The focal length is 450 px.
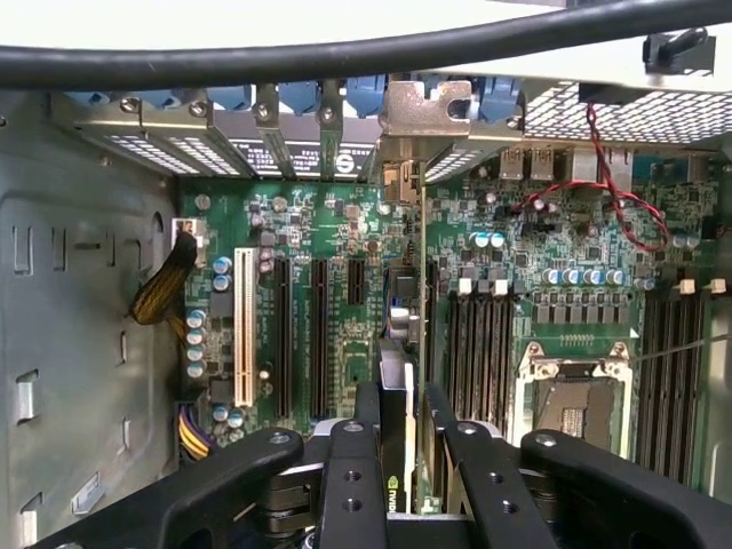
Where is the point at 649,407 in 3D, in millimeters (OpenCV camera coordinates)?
(178, 80, 279)

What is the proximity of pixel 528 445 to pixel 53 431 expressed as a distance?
144 mm

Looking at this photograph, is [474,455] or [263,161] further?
[263,161]

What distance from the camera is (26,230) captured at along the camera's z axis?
5.04 inches

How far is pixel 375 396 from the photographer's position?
141 millimetres

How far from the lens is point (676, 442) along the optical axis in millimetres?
284

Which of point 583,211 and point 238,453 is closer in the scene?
point 238,453

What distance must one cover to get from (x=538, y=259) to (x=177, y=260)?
7.79 inches

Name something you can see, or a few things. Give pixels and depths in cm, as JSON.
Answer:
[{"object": "gpu", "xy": [397, 383], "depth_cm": 14.5}, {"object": "green motherboard", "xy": [538, 245], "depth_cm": 26.7}]

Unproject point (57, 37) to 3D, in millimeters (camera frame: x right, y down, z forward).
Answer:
(-65, -51, 94)

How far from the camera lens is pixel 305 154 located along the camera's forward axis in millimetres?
187

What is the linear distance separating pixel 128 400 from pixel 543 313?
22.3 cm

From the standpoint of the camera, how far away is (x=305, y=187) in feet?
0.829

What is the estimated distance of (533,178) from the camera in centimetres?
24.8

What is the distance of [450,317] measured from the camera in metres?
0.264

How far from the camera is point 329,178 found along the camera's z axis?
0.250m

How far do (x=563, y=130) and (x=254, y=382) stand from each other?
204mm

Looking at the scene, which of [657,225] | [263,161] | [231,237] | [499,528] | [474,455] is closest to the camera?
[499,528]
